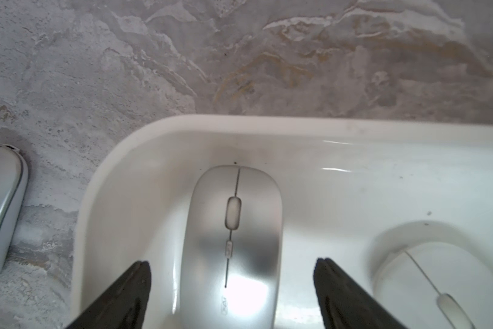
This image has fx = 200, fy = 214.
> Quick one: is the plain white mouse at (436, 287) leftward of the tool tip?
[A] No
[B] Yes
[A]
